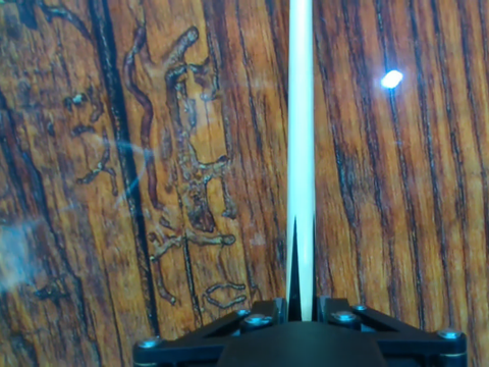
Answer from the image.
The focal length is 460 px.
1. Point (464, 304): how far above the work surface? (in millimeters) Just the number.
0
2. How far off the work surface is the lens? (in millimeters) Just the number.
289
